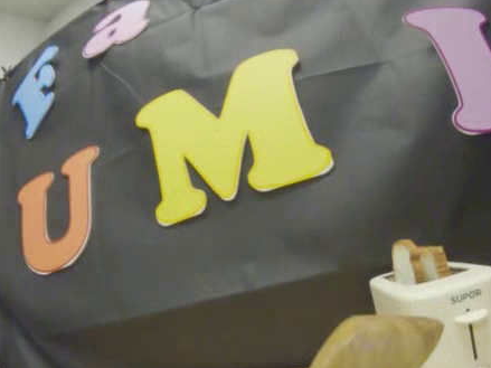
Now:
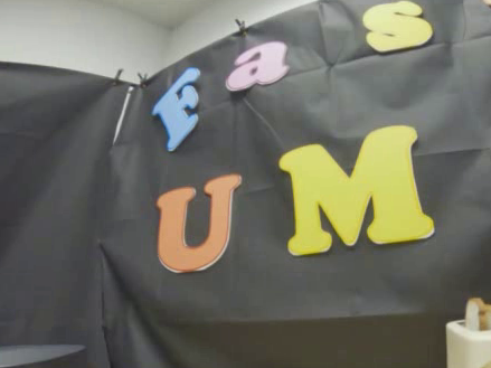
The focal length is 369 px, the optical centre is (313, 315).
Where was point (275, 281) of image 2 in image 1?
[149, 262]
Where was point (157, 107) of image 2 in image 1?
[16, 96]
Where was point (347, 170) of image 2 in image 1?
[215, 110]
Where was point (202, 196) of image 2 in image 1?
[60, 179]
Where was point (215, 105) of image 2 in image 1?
[72, 78]
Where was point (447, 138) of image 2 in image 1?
[337, 56]
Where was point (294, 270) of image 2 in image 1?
[168, 244]
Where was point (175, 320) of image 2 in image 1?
[54, 331]
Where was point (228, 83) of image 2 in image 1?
[85, 51]
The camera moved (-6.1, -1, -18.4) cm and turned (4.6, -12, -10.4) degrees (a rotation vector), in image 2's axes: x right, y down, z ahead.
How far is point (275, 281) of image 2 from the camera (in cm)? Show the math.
In image 1: (149, 262)
Lens distortion: too large to triangulate
Depth by eye ~ 90.9 cm
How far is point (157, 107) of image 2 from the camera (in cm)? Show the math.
In image 1: (16, 96)
Lens distortion: too large to triangulate
Depth by eye ~ 113.7 cm
